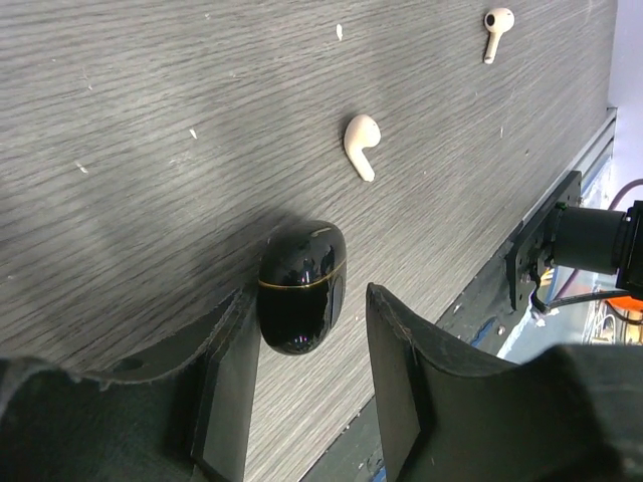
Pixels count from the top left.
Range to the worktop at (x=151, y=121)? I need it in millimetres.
116
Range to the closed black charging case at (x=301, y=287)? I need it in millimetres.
132
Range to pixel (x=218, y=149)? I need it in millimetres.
133
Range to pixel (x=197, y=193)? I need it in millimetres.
130
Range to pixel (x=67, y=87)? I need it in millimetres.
100
